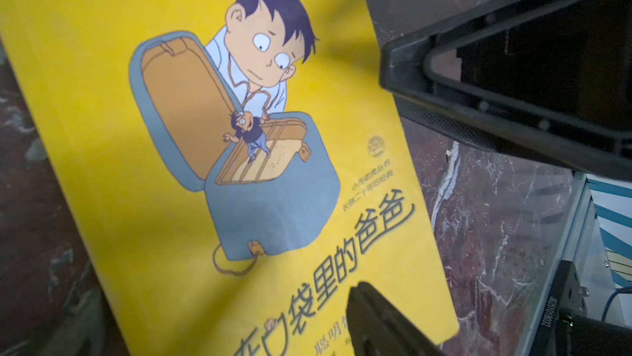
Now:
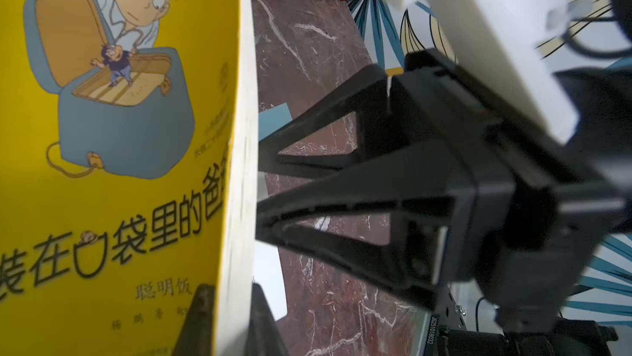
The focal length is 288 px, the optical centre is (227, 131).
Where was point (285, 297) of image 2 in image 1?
hidden
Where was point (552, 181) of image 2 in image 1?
out of view
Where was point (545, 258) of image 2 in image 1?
out of view
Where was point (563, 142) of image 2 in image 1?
out of view
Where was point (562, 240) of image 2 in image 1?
out of view
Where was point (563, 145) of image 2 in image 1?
out of view
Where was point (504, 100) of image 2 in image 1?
out of view
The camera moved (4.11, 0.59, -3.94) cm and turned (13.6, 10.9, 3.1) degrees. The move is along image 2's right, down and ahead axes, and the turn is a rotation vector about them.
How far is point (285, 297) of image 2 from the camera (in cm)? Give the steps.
In image 1: hidden, so can't triangulate
Estimated depth ≈ 22.4 cm
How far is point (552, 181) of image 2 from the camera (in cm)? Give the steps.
In image 1: out of view, so can't triangulate
Estimated depth ≈ 7.9 cm
